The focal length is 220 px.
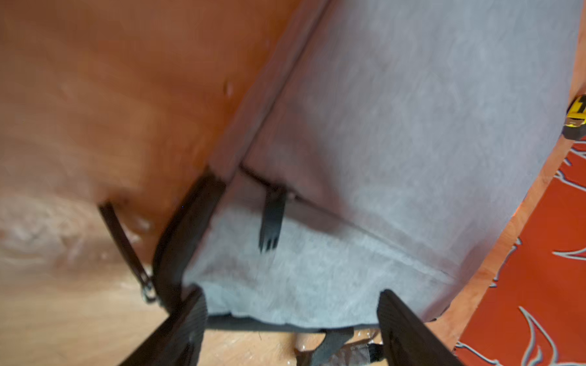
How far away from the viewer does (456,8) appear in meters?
0.091

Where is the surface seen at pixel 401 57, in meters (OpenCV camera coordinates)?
(0.043, -0.047, 0.088)

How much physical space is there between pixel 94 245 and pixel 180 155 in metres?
0.046

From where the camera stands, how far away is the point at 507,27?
0.365ft

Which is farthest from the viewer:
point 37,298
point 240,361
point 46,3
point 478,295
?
point 478,295

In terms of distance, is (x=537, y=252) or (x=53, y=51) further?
(x=537, y=252)

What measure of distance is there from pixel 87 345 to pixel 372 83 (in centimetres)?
16.2

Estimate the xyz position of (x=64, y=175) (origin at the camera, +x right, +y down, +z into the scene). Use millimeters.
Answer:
(-78, -2, 73)

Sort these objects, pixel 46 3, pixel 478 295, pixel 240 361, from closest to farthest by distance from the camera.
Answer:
pixel 46 3 → pixel 240 361 → pixel 478 295

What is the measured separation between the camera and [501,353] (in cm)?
64.2

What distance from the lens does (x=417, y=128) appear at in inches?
4.17

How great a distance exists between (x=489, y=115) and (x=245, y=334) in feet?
0.666

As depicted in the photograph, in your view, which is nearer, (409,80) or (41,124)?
(41,124)

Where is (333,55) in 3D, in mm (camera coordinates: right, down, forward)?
(15, -44, 81)

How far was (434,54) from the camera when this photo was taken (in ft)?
0.309

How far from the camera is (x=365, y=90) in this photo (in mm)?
89

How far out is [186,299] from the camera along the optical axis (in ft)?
0.286

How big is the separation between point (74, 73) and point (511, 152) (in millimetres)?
255

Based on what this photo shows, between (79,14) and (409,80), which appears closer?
(79,14)

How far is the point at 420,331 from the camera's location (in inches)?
2.78

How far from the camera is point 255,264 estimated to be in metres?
0.104

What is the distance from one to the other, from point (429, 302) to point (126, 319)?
0.855 feet
